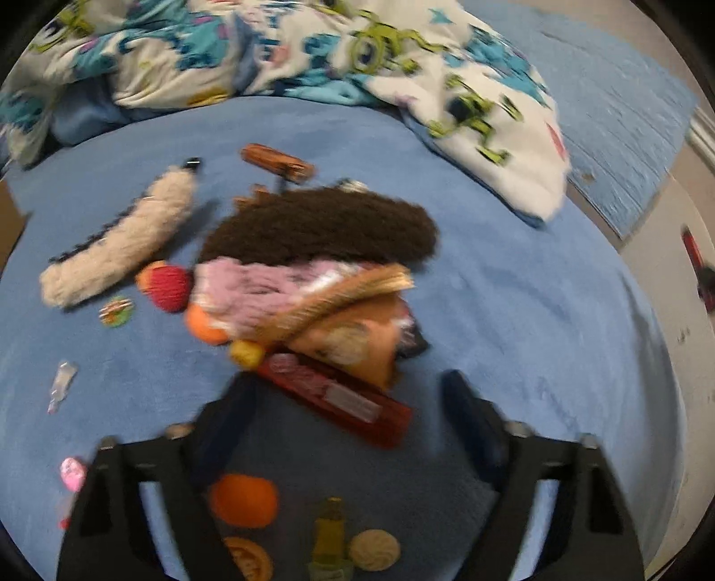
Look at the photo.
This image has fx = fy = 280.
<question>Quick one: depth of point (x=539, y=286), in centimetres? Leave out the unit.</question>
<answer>16.6</answer>
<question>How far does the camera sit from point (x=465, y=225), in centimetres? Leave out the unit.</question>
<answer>19.2</answer>
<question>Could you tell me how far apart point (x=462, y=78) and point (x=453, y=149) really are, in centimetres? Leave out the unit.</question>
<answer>13.5</answer>
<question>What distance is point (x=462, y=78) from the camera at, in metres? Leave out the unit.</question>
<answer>0.245</answer>
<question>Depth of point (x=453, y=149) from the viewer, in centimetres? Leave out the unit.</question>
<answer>23.8</answer>
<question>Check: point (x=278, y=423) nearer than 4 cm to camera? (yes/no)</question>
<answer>no</answer>
